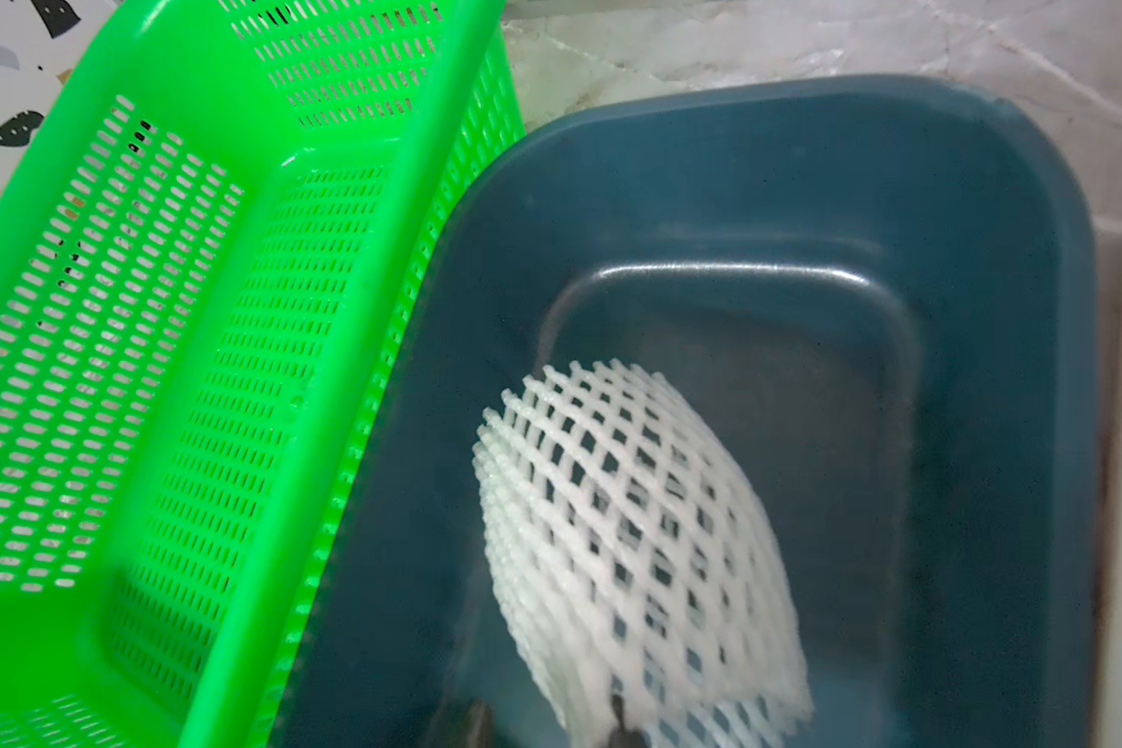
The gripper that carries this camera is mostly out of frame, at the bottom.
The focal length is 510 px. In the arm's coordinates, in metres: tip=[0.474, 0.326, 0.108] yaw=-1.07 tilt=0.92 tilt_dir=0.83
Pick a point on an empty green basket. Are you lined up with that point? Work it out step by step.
Empty green basket: at (60, 452)
Spot straight below the gripper: (550, 725)
Gap right in the picture: about -0.292 m
Gap up in the picture: about 0.102 m
Picture right, in the arm's axes = (cos(yaw), sin(yaw)) = (cos(-1.07), sin(-1.07)) = (0.480, -0.877)
Picture up, in the arm's axes = (-sin(yaw), cos(yaw)) = (0.877, 0.480)
Move = gap right * picture right + gap up * picture up = -0.292 * (0.480, -0.877) + 0.102 * (0.877, 0.480) = (-0.051, 0.305) m
Goal = tip + move = (0.474, 0.326) + (-0.051, 0.305) = (0.423, 0.631) m
Distance to move = sqrt((-0.051)^2 + 0.305^2) = 0.309 m
Lined up (within 0.02 m)? 0.309 >= 0.02, so no
